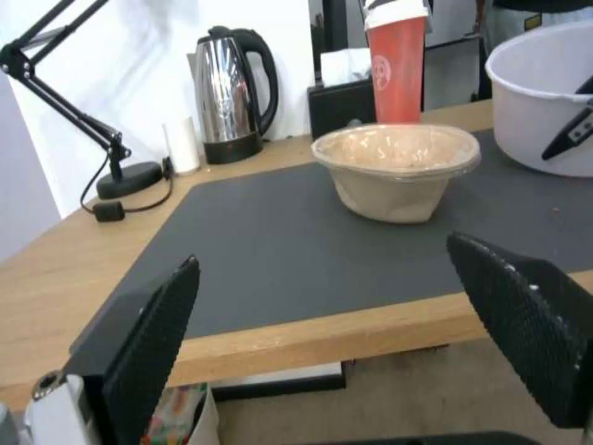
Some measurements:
Looking through the camera, the surface at (11,207) is about 849 millimeters away.
Of the surface at (115,189) and the surface at (260,277), the camera is farther from the surface at (115,189).
In the real scene, the surface at (466,84) and the surface at (492,364) are separated by 2027 millimeters, point to point.
The surface at (115,189) and the surface at (47,250) are 201 millimeters apart.
